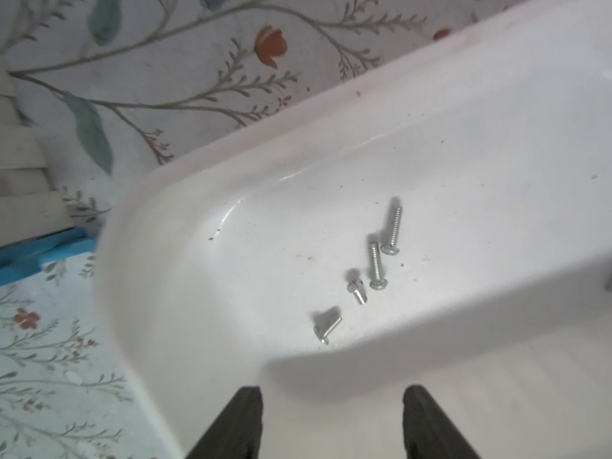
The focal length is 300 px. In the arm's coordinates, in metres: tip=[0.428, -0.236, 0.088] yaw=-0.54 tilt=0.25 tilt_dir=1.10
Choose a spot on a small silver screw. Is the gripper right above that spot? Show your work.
Small silver screw: pixel (379, 283)
Where the gripper would land: (342, 305)
Gap right in the picture ~ 0.020 m
Gap up in the picture ~ 0.012 m
Picture right, in the arm's axes = (cos(yaw), sin(yaw)) = (cos(-0.54), sin(-0.54)) = (0.858, -0.514)
Picture up, in the arm's axes = (-sin(yaw), cos(yaw)) = (0.514, 0.858)
Move = gap right * picture right + gap up * picture up = 0.020 * (0.858, -0.514) + 0.012 * (0.514, 0.858) = (0.023, 0.000) m
New position = tip + move = (0.428, -0.236) + (0.023, 0.000) = (0.451, -0.236) m
Length of the move = sqrt(0.023**2 + 0.000**2) = 0.023 m
Lined up (within 0.02 m)? 0.023 >= 0.02, so no
